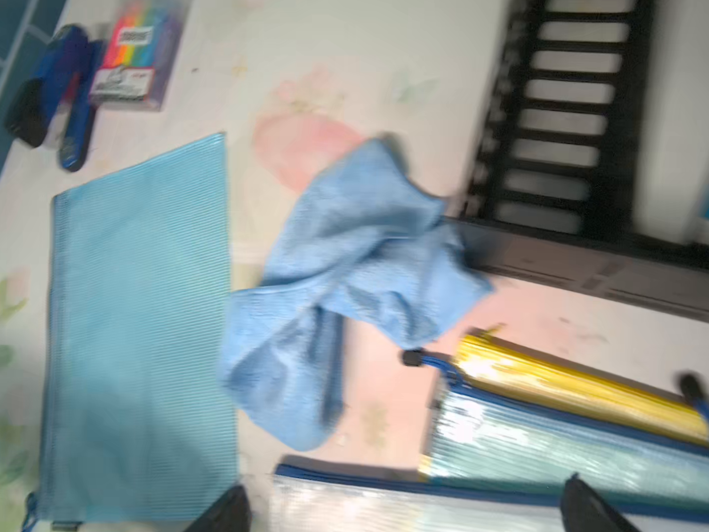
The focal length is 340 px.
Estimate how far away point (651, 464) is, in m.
0.216
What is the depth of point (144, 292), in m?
0.356
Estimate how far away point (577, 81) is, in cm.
26.8
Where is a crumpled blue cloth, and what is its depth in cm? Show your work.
Location: (353, 283)
Opposite edges: (227, 392), (441, 200)
Apparent size = sqrt((441 - 227)^2 + (392 - 200)^2) = 288 px
Actual size ≈ 22.9 cm
Distance from the camera = focal length * actual size / apparent size = 340 * 22.9 / 288 = 27.0 cm
